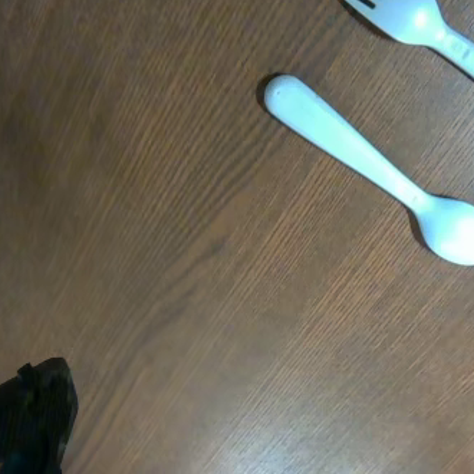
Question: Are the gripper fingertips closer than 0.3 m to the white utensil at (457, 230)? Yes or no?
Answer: yes

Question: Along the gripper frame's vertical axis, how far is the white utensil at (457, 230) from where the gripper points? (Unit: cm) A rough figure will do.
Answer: Move 4 cm down.

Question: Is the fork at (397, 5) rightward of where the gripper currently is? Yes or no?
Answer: yes

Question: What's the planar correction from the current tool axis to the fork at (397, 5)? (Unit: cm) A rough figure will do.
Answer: Shift 4 cm right and 7 cm up.

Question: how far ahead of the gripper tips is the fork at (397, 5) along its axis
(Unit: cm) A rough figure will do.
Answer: Looks like 17 cm.

